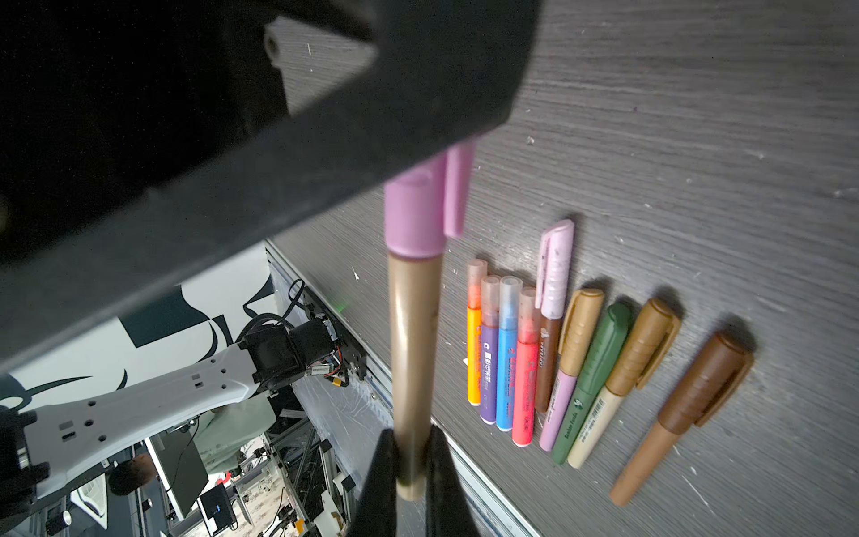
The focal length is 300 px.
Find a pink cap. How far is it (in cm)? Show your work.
Position in the image: (556, 245)
Edge pixels: (548, 318), (559, 221)
Size in pixels = sqrt((559 - 548)^2 + (318 - 221)^2) = 98 px
Actual size: about 5.8 cm
Distance = focal length * actual size / size in pixels = 300 * 5.8 / 98 = 17.8 cm
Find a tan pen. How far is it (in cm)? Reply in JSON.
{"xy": [720, 368], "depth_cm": 13.6}
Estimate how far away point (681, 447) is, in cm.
17.0
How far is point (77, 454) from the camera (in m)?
0.282
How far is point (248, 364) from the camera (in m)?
0.405
